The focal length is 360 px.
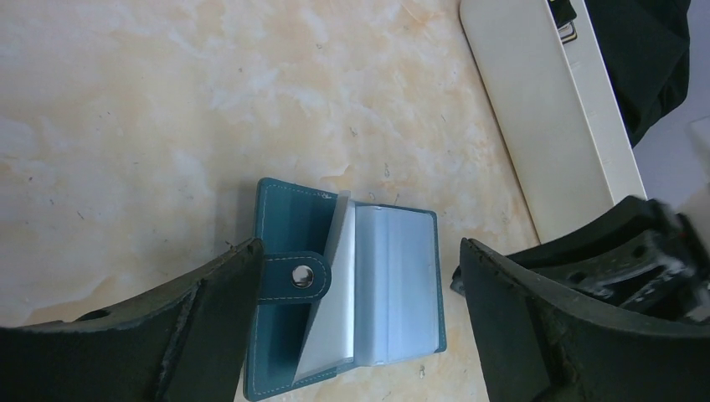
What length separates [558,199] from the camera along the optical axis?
35.2 cm

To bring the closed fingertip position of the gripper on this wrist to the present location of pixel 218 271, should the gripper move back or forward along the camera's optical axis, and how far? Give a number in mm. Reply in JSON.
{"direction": "back", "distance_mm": 45}

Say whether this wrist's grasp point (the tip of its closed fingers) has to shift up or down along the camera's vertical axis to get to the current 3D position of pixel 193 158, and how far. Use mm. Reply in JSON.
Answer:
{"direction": "up", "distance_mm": 41}

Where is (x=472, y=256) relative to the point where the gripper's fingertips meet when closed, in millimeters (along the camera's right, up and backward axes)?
(42, -1, 14)

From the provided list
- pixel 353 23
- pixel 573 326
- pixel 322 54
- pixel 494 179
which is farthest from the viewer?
pixel 494 179

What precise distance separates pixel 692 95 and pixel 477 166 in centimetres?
56.7

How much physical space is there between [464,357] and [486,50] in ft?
0.922

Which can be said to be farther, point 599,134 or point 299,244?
point 599,134

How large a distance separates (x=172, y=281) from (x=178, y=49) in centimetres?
14.4

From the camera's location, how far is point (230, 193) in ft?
0.635

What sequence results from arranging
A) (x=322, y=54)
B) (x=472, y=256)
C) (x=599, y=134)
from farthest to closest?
(x=599, y=134)
(x=322, y=54)
(x=472, y=256)

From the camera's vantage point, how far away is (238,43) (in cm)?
21.0

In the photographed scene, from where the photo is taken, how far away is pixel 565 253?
220 millimetres

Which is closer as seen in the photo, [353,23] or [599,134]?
[353,23]

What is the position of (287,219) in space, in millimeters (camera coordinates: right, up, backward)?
(-38, -9, -186)

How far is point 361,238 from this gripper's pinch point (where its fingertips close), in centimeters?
7.5

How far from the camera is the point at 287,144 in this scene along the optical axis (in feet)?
0.721

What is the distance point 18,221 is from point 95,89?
0.065 metres

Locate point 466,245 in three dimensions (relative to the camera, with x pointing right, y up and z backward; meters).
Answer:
(0.042, -0.018, -0.144)

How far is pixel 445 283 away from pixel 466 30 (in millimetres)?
250

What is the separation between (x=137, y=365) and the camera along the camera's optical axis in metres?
0.066

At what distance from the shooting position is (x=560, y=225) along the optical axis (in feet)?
1.184

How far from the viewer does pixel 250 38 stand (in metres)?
0.216

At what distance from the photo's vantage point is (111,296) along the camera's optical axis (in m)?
0.154

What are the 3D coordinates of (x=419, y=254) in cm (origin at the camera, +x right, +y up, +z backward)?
(4.0, -3.6, -24.6)

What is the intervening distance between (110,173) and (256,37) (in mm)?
116
